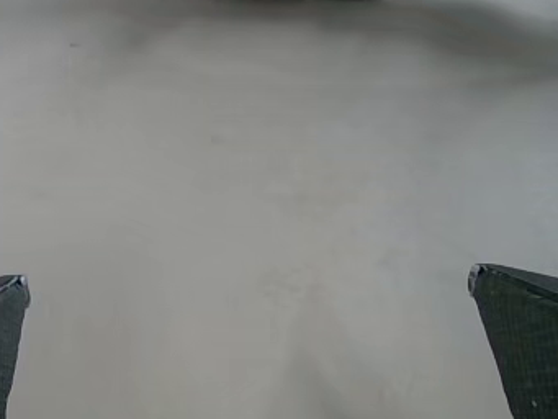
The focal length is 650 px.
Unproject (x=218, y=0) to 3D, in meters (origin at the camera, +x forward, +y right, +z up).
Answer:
(0.358, -0.034, 0.115)

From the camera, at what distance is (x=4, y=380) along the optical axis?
88mm

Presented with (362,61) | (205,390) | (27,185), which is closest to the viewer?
(205,390)

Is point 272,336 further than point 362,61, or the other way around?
point 362,61

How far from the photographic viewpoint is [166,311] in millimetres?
163

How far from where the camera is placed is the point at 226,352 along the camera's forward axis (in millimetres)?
153

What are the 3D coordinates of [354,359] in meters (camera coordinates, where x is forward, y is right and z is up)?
(0.155, 0.018, -0.036)

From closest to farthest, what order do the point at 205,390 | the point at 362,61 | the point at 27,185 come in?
1. the point at 205,390
2. the point at 27,185
3. the point at 362,61

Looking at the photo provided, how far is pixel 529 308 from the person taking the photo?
9.0 cm

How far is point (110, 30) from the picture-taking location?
317 mm

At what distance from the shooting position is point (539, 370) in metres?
0.09

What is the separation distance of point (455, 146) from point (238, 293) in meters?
0.11

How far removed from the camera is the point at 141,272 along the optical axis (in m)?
0.17

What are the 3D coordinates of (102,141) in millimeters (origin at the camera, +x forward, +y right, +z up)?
(230, -64, 25)

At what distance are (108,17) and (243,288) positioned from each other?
215 mm

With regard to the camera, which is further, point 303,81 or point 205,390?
point 303,81

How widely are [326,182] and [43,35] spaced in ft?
0.58

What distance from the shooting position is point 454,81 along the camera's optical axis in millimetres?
288

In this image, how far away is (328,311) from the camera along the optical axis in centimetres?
16.7

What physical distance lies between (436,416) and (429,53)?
0.21 meters

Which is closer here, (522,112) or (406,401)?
(406,401)

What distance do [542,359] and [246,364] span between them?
79 millimetres

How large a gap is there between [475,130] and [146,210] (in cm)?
13.1
